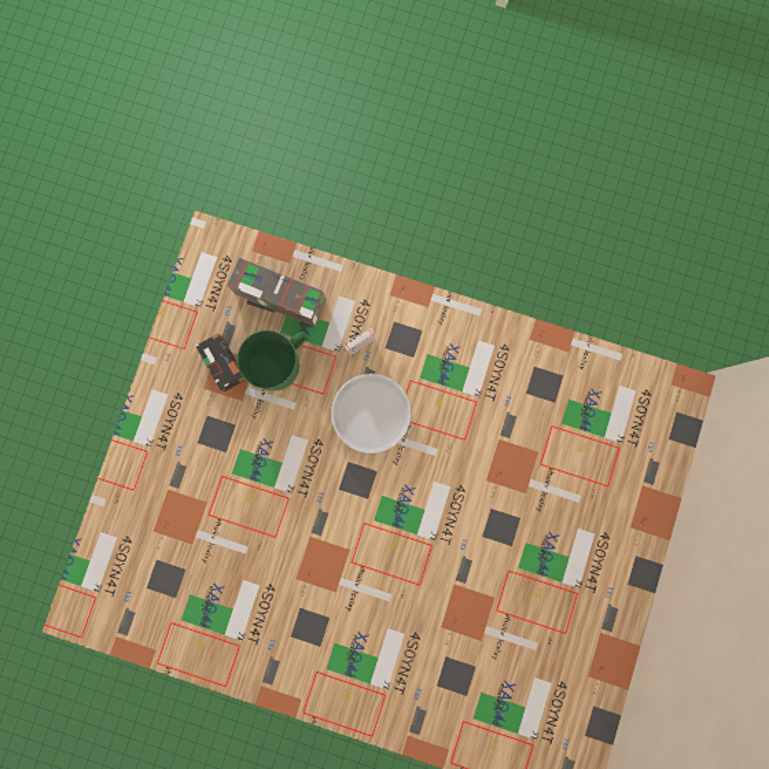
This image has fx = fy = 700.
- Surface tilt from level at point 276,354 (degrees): 0
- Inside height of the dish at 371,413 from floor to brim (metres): 0.022
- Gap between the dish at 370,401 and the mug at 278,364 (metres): 0.074
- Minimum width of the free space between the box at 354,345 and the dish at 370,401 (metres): 0.040
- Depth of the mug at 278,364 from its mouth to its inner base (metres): 0.082
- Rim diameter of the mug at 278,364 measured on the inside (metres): 0.092
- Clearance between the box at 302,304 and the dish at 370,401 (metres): 0.113
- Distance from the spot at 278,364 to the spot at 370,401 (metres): 0.171
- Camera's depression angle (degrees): 84
